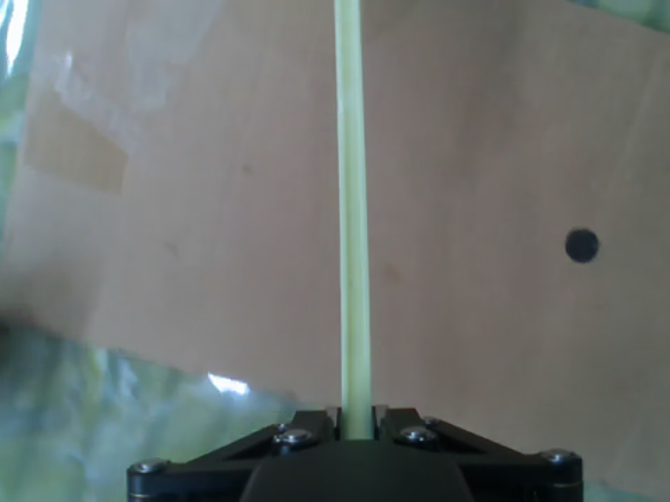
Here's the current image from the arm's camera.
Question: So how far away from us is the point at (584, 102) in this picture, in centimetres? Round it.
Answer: ~37 cm

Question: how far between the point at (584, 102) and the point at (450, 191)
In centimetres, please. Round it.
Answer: ~9 cm

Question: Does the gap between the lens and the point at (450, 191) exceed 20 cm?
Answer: yes

